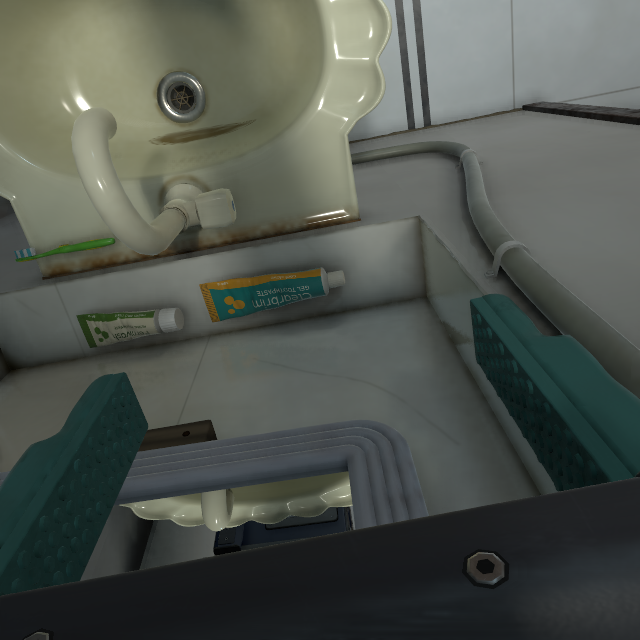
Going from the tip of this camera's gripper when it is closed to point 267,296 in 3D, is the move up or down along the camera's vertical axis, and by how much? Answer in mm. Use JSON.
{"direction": "up", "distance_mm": 42}

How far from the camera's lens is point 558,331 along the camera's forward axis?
328mm

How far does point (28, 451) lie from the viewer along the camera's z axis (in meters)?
0.121

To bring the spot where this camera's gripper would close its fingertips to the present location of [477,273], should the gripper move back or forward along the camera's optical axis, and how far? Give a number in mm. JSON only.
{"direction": "forward", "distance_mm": 284}

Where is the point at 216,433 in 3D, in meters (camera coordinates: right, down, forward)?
(-0.095, 0.104, 0.481)

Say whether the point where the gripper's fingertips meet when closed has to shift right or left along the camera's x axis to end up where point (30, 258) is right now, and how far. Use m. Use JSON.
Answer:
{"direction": "left", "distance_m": 0.356}

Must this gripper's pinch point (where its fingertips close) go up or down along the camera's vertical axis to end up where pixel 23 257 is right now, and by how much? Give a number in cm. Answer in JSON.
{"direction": "up", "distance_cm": 9.1}

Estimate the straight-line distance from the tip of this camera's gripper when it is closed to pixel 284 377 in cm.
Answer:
40.3

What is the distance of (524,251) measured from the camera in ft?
1.321

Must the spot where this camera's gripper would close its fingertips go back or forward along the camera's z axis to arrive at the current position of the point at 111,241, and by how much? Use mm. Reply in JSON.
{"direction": "forward", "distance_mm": 498}

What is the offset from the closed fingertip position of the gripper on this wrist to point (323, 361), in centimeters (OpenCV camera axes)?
(0.9, 3.2, 41.5)

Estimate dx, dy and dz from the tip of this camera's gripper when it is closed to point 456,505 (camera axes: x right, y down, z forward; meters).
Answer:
(0.097, 0.112, 0.202)

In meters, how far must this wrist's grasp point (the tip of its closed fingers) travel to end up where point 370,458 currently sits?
0.222

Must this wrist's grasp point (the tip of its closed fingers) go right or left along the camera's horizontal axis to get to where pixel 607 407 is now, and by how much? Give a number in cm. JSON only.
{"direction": "right", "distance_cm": 5.5}

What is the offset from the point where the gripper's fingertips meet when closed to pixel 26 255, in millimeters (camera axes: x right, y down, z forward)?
(-361, -94, 503)

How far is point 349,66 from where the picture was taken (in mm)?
588

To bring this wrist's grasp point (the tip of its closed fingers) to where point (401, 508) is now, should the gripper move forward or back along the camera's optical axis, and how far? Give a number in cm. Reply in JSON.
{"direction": "forward", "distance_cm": 16.2}

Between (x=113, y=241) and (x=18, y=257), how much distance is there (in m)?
0.123
